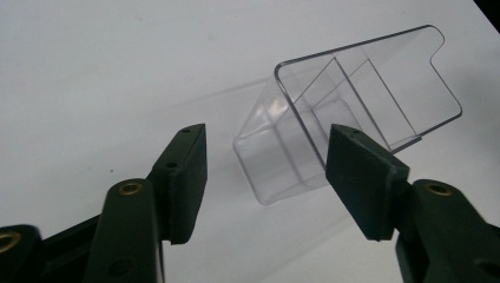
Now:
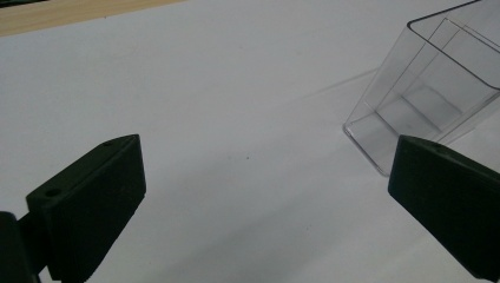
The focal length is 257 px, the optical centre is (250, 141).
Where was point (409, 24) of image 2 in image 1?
[278, 68]
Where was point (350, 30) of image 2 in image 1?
[282, 15]
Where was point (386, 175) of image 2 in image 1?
[263, 202]
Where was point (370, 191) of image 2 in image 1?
[241, 219]
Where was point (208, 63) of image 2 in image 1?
[90, 35]
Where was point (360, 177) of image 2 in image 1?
[235, 202]
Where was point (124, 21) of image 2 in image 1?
out of view
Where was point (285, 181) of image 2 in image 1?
hidden
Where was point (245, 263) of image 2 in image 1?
out of view
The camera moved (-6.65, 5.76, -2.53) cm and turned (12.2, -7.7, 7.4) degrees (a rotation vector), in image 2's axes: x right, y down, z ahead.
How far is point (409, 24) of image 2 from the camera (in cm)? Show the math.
Match in image 1: (278, 68)
Lens distortion: small
Corrected for the turn = (278, 68) rotated by (-12.2, 7.7, -7.4) degrees = (306, 118)
Parallax in x = 306 - 409 = -103 px
Pixels from centre = 306 - 250 = 56 px
Depth = (focal length * move right - pixels from centre * move ahead) / parallax = (257 * (-6.65) - 56 * (-2.53)) / (-103) = (-1709.05 - (-141.68)) / (-103) = -1567.37 / (-103) = 15.2 cm
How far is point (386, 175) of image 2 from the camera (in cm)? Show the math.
Match in image 1: (263, 202)
Lens distortion: small
Corrected for the turn = (263, 202) rotated by (-12.2, 7.7, -7.4) degrees = (313, 261)
Parallax in y = 261 - 175 = 86 px
Pixels from centre = 261 - 141 = 120 px
Depth = (focal length * move down - pixels from centre * move ahead) / parallax = (257 * 5.76 - 120 * (-2.53)) / 86 = (1480.32 - (-303.6)) / 86 = 1783.92 / 86 = 20.7 cm
